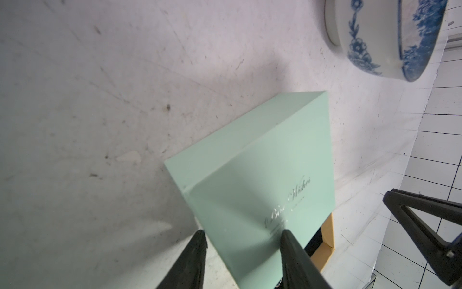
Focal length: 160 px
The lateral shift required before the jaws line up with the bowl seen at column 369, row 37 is 0.082 m to the right.
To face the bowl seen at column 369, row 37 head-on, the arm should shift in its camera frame up.
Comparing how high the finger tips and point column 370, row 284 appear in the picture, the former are higher.
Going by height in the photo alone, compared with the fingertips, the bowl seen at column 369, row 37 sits higher.
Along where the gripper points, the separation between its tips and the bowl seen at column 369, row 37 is 0.052 m.
